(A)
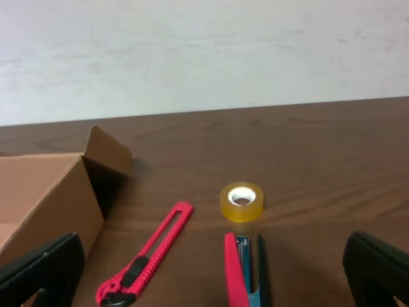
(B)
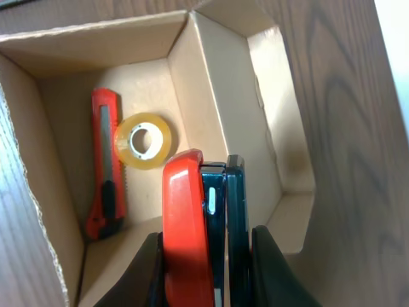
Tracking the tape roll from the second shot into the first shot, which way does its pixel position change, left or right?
right
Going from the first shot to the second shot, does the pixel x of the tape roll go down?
yes
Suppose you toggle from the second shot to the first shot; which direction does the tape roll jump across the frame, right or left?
right
